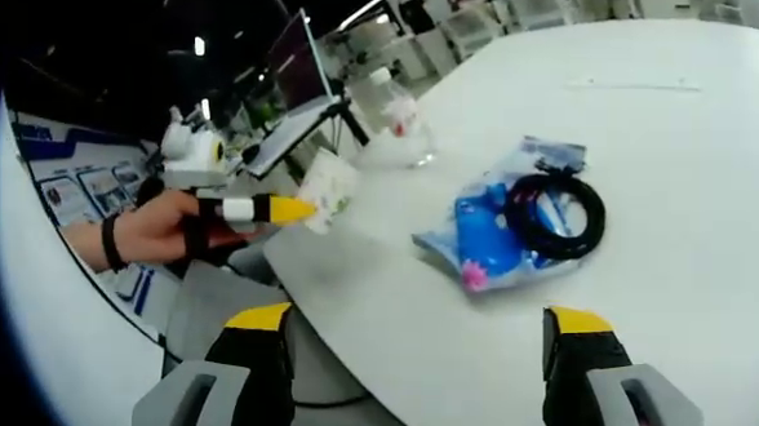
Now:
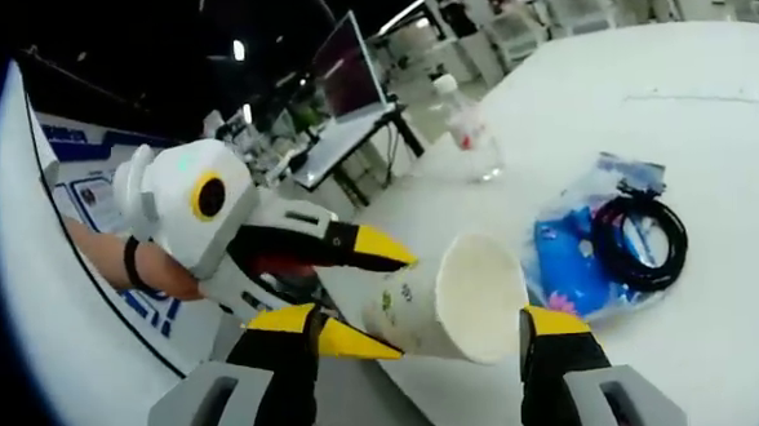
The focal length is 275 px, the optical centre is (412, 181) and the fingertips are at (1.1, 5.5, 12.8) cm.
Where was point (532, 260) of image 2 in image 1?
[452, 232]
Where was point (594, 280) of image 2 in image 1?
[507, 249]
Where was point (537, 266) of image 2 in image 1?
[456, 238]
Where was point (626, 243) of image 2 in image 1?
[540, 216]
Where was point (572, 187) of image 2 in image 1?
[494, 168]
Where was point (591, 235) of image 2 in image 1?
[505, 209]
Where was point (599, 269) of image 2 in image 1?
[513, 239]
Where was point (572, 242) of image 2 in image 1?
[489, 215]
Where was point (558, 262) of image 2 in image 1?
[475, 234]
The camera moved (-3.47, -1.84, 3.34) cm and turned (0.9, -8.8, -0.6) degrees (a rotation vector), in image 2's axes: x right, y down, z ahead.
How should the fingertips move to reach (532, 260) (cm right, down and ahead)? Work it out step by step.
Match in image 1: (452, 232)
Lens distortion: too large to triangulate
Depth ≈ 25.8 cm
Right of the camera ≈ 12.4 cm
Down from the camera ≈ 8.2 cm
From the fingertips = (right, down, depth) - fingertips = (12.4, 8.2, 25.8) - (1.1, 5.5, 12.8) = (11.3, 2.7, 13.0) cm
If I closed now, would that point be between the fingertips? no
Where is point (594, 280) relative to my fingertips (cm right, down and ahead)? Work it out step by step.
Match in image 1: (507, 249)
Lens distortion: too large to triangulate
Depth ≈ 18.8 cm
Right of the camera ≈ 15.6 cm
Down from the camera ≈ 8.6 cm
From the fingertips = (right, down, depth) - fingertips = (15.6, 8.6, 18.8) - (1.1, 5.5, 12.8) = (14.5, 3.1, 6.0) cm
If I closed now, would that point be between the fingertips? no
